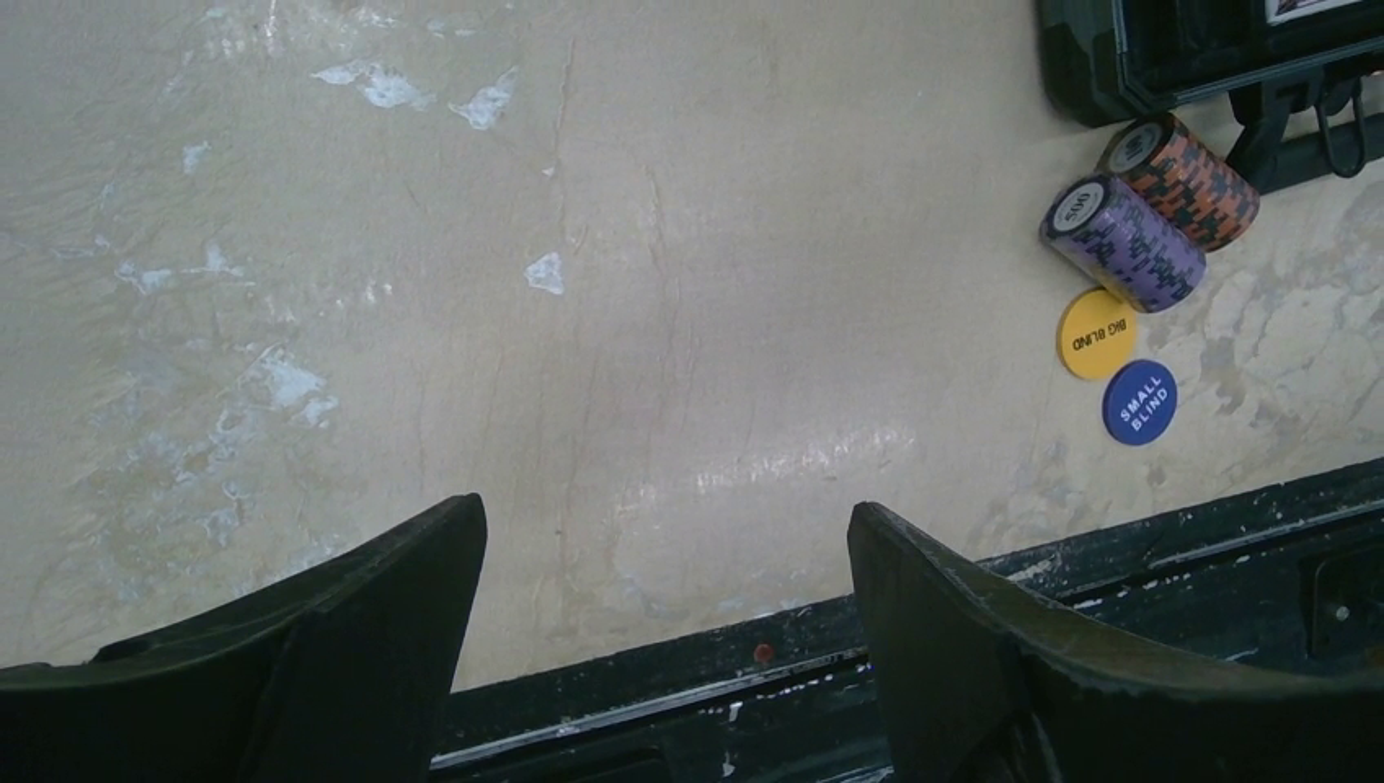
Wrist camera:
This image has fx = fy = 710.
### I'm about to grab the blue button at column 1138, row 403. How wide is it?
0.050m

### Next, the distance between the yellow button at column 1095, row 333 and the blue button at column 1138, row 403.
0.051m

### What's the z-distance of the blue button at column 1138, row 403 from the camera?
0.386m

### Tell me how far into the scene the yellow button at column 1095, row 333 sits, measured from the camera.
0.372m

